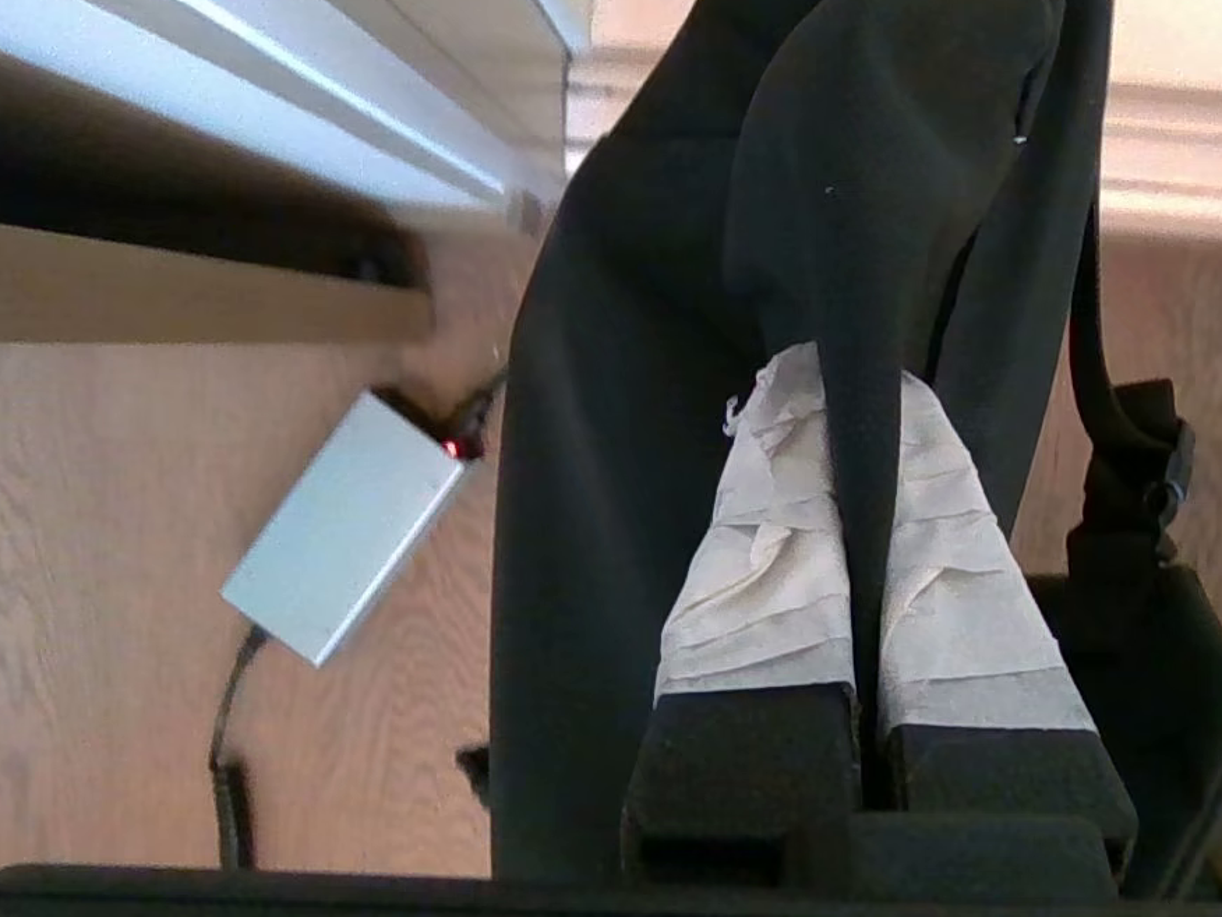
Figure out the length of the silver power brick. Answer: around 21 cm
Quick check: width of the silver power brick? Answer: around 11 cm
Depth reading at the silver power brick? Answer: around 72 cm
